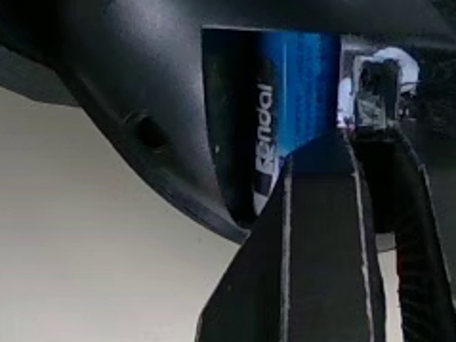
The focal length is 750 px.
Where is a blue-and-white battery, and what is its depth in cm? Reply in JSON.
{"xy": [298, 62], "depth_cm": 10.9}
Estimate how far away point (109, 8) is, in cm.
11.0
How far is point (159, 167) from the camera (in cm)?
11.8
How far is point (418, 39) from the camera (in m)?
0.10
